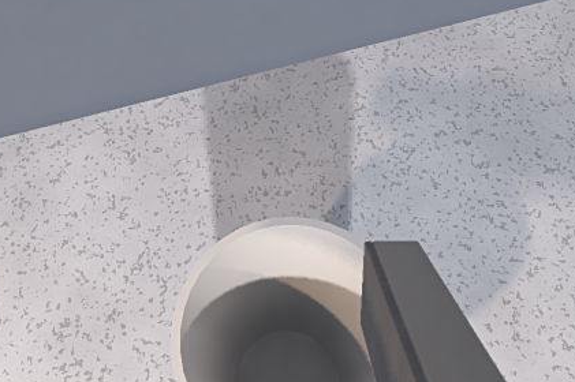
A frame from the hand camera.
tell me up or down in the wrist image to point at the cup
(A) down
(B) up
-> A
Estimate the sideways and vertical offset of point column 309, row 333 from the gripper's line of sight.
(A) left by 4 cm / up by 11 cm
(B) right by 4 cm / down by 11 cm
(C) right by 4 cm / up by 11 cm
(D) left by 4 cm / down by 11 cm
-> B
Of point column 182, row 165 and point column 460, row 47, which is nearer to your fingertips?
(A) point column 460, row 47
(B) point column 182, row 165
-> B
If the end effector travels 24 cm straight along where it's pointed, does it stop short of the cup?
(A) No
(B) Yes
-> A
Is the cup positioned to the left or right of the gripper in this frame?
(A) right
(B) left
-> A
